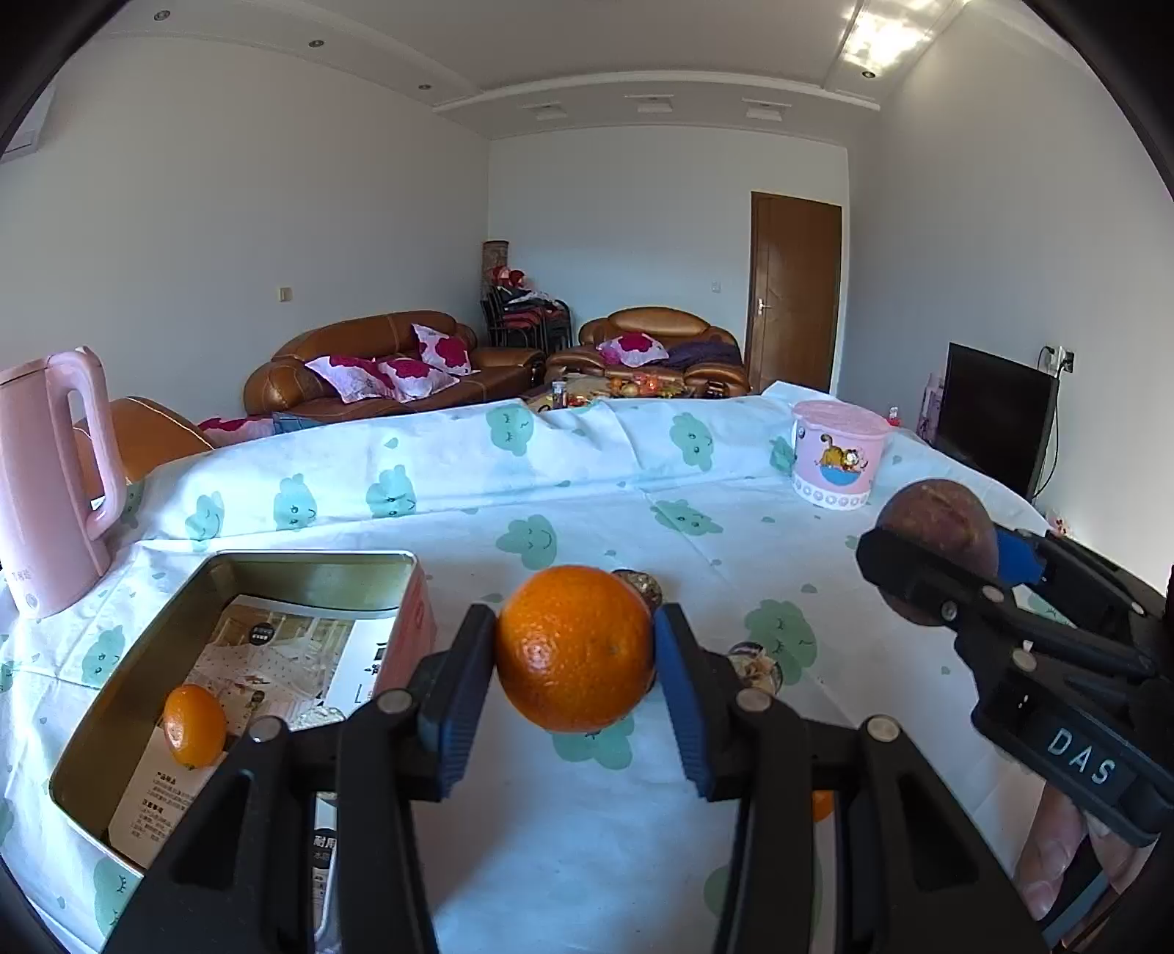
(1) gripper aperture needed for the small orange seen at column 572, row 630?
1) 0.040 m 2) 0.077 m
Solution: 1
